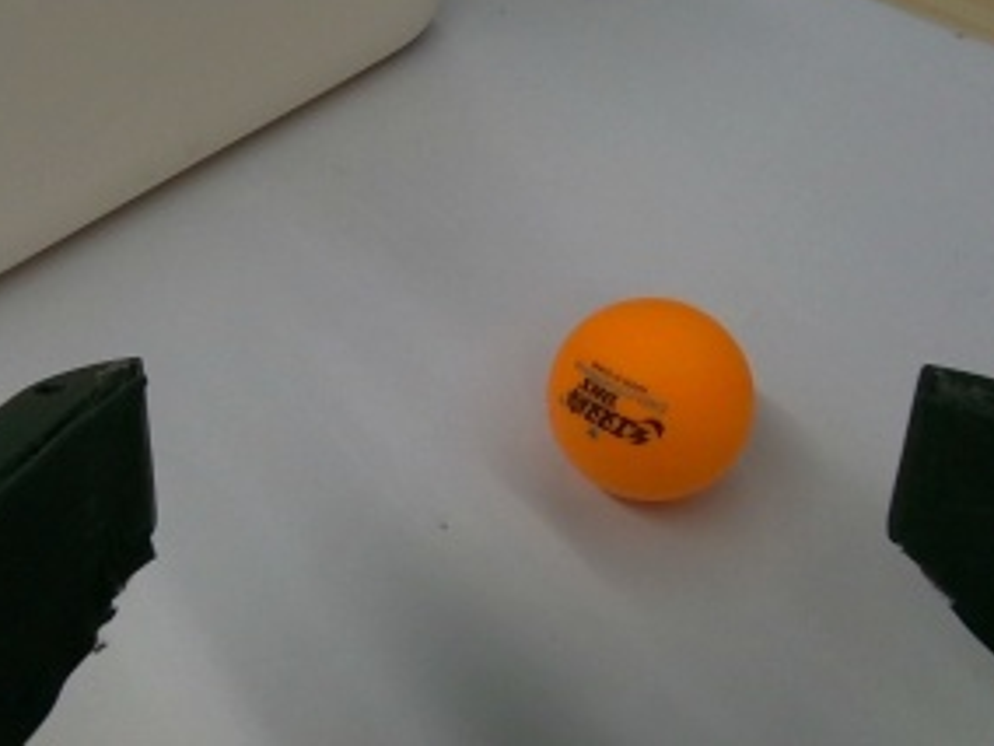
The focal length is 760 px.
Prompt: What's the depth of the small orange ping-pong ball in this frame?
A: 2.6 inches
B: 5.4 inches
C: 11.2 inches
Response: B

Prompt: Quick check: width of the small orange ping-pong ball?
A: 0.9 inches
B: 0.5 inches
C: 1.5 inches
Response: C

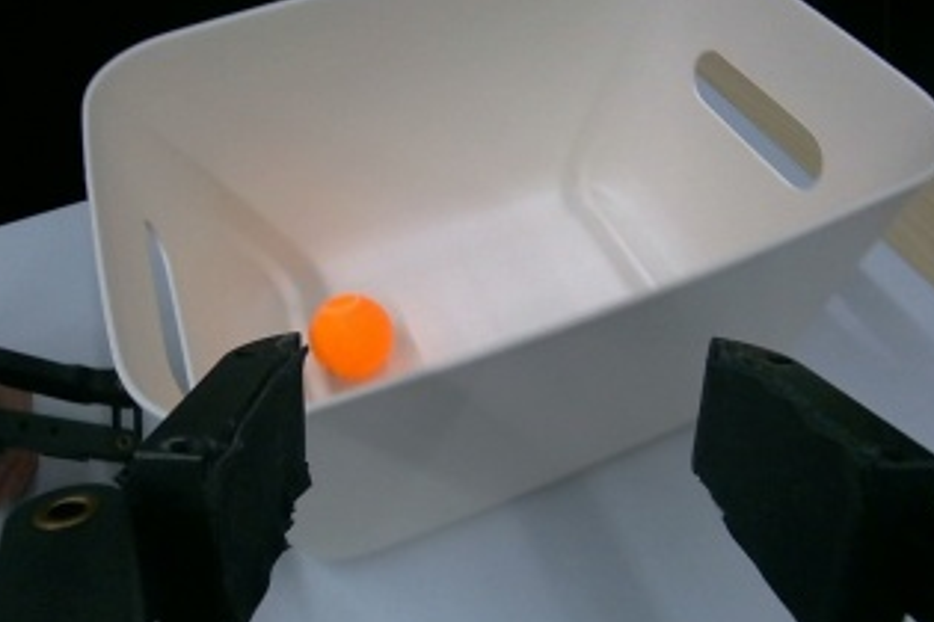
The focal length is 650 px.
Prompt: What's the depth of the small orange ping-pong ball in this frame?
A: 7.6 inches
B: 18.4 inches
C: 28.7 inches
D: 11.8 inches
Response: D

